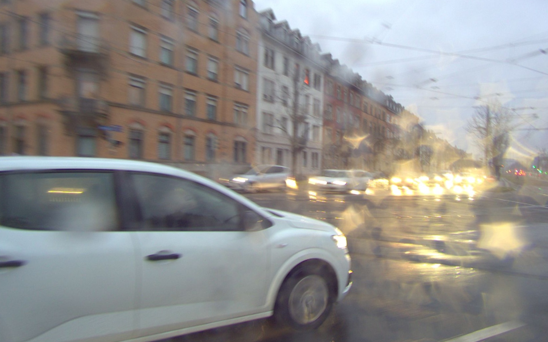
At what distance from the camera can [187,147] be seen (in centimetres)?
2807

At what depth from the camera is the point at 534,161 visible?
24.5 m

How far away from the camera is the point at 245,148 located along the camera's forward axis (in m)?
32.8

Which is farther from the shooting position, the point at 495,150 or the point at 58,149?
the point at 495,150

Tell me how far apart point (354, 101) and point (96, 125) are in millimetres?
45134

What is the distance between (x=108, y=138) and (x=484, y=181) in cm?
2815

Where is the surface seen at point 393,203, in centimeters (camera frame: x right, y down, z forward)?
(484, 125, 1303)

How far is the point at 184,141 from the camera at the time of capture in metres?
27.0

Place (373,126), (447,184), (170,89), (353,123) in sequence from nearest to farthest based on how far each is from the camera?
(170,89) → (447,184) → (373,126) → (353,123)

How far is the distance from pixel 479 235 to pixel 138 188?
30409 millimetres

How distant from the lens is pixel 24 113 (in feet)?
73.7

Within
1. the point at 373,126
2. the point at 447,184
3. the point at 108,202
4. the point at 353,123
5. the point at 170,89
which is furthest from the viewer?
the point at 353,123

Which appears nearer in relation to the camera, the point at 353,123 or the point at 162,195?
the point at 162,195

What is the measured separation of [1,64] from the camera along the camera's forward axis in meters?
23.6

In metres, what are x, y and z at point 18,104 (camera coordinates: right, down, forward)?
(-17.24, -4.31, 22.77)

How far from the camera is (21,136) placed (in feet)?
74.7

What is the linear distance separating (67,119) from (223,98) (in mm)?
12732

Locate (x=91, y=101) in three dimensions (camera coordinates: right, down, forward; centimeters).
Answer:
(-1176, -431, 2155)

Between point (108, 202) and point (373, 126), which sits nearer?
point (108, 202)

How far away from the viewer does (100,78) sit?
70.2 feet

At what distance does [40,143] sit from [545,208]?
1106 inches

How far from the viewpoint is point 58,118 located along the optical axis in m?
20.0

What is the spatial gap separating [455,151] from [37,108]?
104 feet
